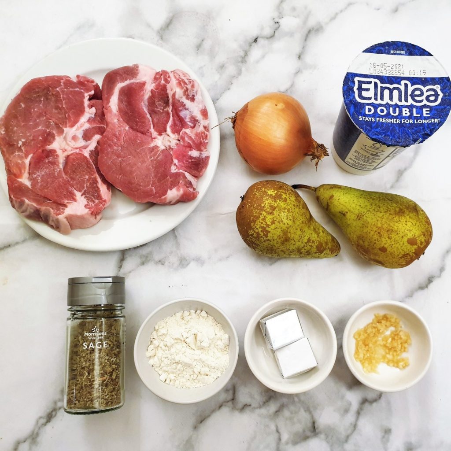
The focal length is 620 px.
<question>Tell me the distance between the small white bowl seen at (154, 375) and the green pear seen at (378, 223).
A: 303mm B: 150mm C: 432mm D: 213mm</question>
<answer>D: 213mm</answer>
<question>Along whichever side is longest, how long is the green pear seen at (378, 223)?
A: 71mm B: 115mm</question>
<answer>B: 115mm</answer>
<question>Check whether the width of the brown onion is under 100mm.
A: Yes B: No</question>
<answer>A: Yes</answer>
<question>How far back from the lens is the spice jar seen at (95, 345)?
A: 250mm B: 132mm C: 901mm D: 475mm</question>
<answer>D: 475mm</answer>
<question>Quick check: the green pear seen at (378, 223) wider than 70mm?
A: Yes B: No</question>
<answer>B: No</answer>
<question>Actual length of the spice jar seen at (95, 345), please.
A: 104mm B: 48mm C: 22mm</question>
<answer>A: 104mm</answer>
